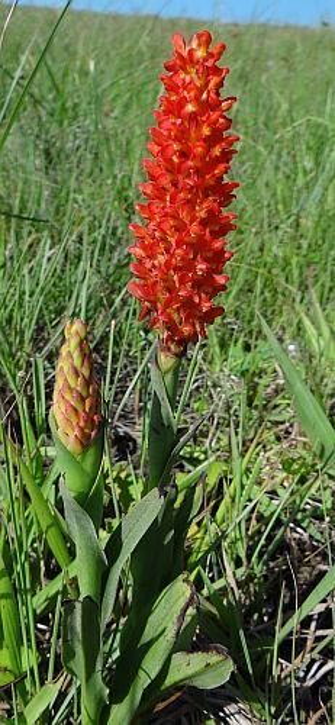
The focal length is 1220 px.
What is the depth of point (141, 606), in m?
0.534
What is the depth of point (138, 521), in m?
0.490
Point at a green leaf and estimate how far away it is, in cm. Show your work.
Location: (126, 544)
Edges: (102, 624), (152, 489)
Size in pixels = sqrt((152 - 102)^2 + (624 - 489)^2) = 144 px
True size: about 5.8 cm
Depth = focal length * true size / size in pixels = 1220 * 5.8 / 144 = 49.1 cm
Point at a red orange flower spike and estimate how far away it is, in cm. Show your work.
Location: (186, 199)
Edges: (174, 353), (203, 31)
Size in pixels = sqrt((203 - 174)^2 + (353 - 31)^2) = 323 px
True size: about 12.8 cm
Depth = focal length * true size / size in pixels = 1220 * 12.8 / 323 = 48.3 cm
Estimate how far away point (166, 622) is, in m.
0.520
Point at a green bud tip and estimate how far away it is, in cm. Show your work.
Location: (76, 390)
Edges: (76, 319), (77, 454)
Size in pixels = sqrt((77 - 76)^2 + (454 - 319)^2) = 135 px
True size: about 5.2 cm
Depth = focal length * true size / size in pixels = 1220 * 5.2 / 135 = 47.0 cm
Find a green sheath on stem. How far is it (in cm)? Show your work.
Location: (163, 416)
Edges: (157, 485), (167, 354)
Size in pixels = sqrt((167 - 157)^2 + (485 - 354)^2) = 131 px
True size: about 5.4 cm
Depth = focal length * true size / size in pixels = 1220 * 5.4 / 131 = 50.3 cm
